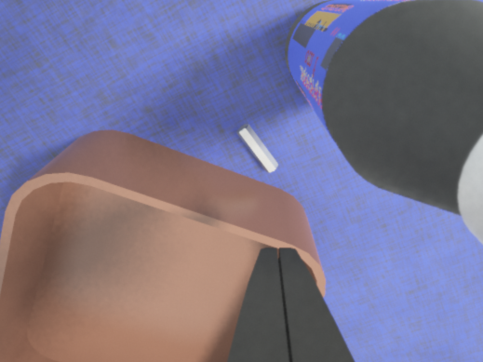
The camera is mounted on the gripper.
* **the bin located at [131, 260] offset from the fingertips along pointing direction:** 9.1 centimeters.
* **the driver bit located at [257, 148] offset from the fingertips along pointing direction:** 9.1 centimeters.
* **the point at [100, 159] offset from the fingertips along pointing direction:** 6.0 centimeters.
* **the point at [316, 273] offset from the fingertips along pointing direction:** 4.2 centimeters.
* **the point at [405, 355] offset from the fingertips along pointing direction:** 9.5 centimeters.
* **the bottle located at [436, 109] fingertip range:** 7.7 centimeters.
